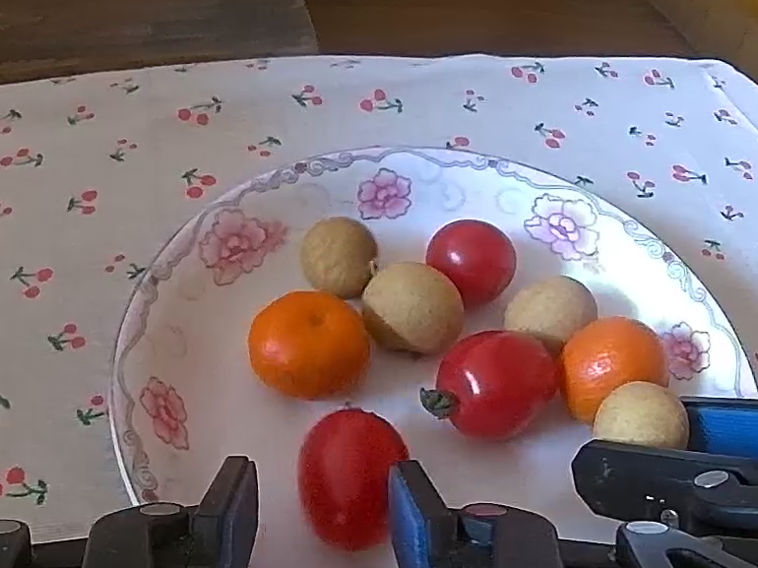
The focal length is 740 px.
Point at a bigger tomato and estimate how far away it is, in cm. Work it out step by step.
Location: (495, 383)
Opposite edges: (452, 425), (537, 341)
Apparent size = sqrt((537 - 452)**2 + (425 - 341)**2) = 120 px
True size ~ 3.3 cm
Distance = focal length * true size / apparent size = 740 * 3.3 / 120 = 20.4 cm
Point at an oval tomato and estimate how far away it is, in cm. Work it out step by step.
Location: (347, 476)
Opposite edges: (329, 544), (364, 411)
Apparent size = sqrt((364 - 329)**2 + (544 - 411)**2) = 138 px
True size ~ 3.3 cm
Distance = focal length * true size / apparent size = 740 * 3.3 / 138 = 17.7 cm
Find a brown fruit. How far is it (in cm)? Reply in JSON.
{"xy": [641, 415], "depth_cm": 16.7}
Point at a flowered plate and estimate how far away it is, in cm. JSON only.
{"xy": [173, 420], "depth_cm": 18.7}
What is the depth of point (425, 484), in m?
0.13
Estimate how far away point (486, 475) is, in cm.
19.8
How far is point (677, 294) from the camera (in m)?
0.22
